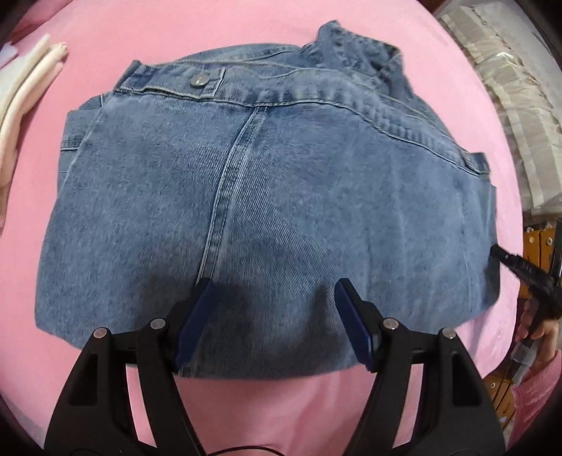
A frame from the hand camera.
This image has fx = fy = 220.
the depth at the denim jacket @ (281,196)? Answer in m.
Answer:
0.14 m.
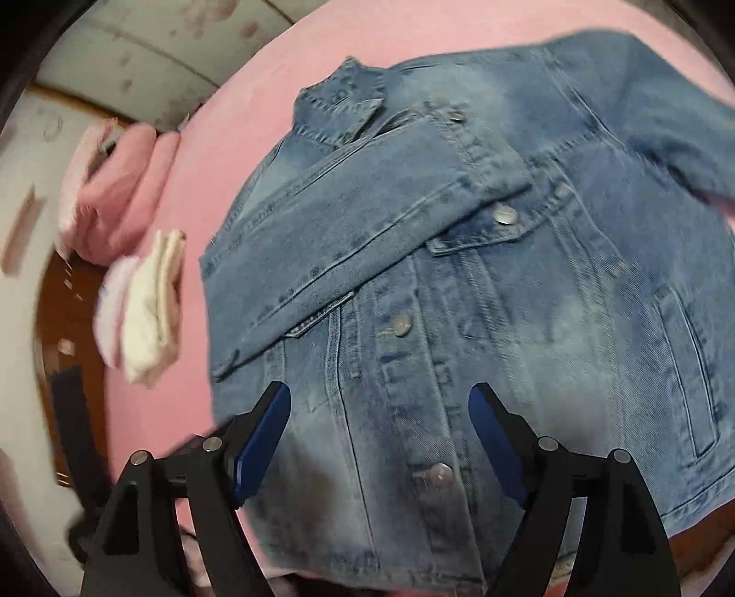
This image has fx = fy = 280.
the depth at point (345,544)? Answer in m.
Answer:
0.24 m.
